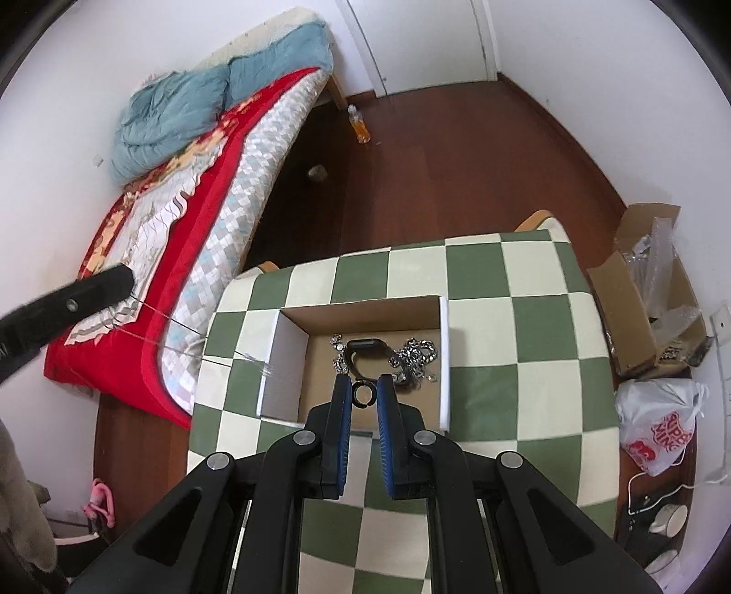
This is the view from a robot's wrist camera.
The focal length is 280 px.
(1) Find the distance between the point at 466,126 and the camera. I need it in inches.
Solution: The depth is 46.1 in.
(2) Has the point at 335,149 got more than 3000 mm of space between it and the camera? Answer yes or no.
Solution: No
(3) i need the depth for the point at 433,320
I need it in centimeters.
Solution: I'd estimate 28.9 cm.
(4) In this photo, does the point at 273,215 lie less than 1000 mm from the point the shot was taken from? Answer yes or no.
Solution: No
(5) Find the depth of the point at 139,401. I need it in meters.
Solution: It's about 0.527 m away.
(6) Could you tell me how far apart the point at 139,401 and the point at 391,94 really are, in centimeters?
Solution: 226.5 cm
